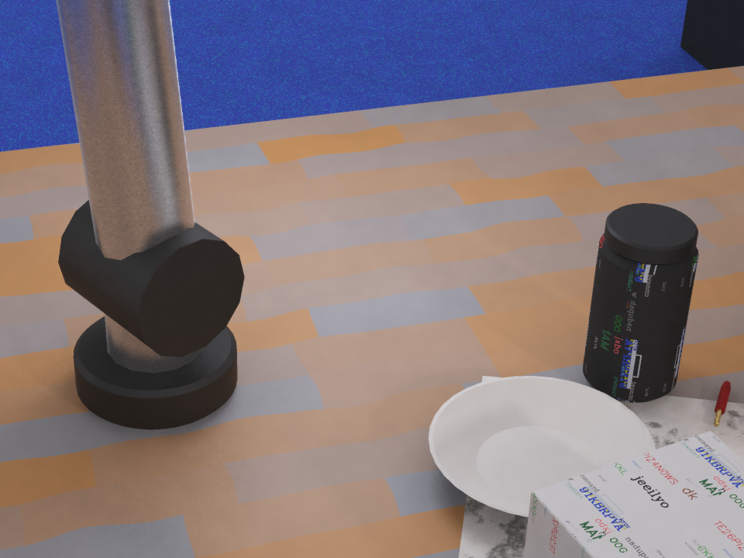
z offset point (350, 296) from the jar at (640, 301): 16.8cm
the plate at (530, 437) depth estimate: 106.9cm
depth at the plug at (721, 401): 110.5cm
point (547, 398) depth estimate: 108.9cm
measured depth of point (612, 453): 104.9cm
